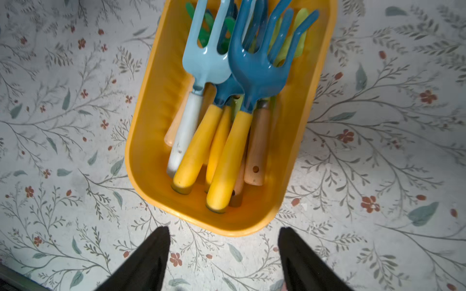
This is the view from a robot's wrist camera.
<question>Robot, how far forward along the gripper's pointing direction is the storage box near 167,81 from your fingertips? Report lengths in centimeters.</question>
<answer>15.3 cm.</answer>
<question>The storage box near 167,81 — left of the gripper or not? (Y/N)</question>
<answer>Y.</answer>
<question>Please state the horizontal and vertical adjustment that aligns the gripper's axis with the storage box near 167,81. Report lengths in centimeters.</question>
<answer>7.6 cm left, 6.1 cm up.</answer>
